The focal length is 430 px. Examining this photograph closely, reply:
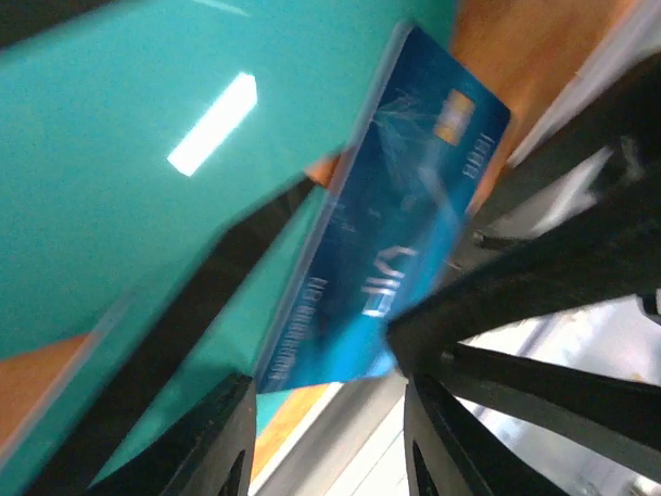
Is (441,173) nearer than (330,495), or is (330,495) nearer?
(441,173)

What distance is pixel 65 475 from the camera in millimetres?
80

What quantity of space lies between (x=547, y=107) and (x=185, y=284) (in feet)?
0.391

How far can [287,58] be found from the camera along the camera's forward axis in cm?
7.2

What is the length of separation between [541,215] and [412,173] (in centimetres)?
6.8

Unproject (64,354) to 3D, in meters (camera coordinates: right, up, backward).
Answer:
(-0.044, -0.018, -0.070)

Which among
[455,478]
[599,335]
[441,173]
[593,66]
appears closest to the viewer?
[455,478]

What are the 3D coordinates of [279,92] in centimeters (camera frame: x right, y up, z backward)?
(-0.9, 2.7, -7.4)

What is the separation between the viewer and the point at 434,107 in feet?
0.328

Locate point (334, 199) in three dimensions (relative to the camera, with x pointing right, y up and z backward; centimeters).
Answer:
(0.1, 1.1, -9.3)

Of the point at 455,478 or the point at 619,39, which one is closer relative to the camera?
the point at 455,478

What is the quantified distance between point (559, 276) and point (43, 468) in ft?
0.316

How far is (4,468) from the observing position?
0.235 feet

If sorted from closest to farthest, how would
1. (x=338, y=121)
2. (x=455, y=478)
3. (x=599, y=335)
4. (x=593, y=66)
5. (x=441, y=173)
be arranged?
1. (x=455, y=478)
2. (x=338, y=121)
3. (x=441, y=173)
4. (x=593, y=66)
5. (x=599, y=335)

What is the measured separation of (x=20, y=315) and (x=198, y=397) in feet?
0.133

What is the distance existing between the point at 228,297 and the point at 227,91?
0.040 meters

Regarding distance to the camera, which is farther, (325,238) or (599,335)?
(599,335)

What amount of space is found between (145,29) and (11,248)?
3.6 centimetres

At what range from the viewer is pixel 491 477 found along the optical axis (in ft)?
0.184

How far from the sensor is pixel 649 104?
0.107 metres

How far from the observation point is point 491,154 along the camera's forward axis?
122mm

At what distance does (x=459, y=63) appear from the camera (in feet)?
0.326

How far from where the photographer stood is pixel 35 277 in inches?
2.44
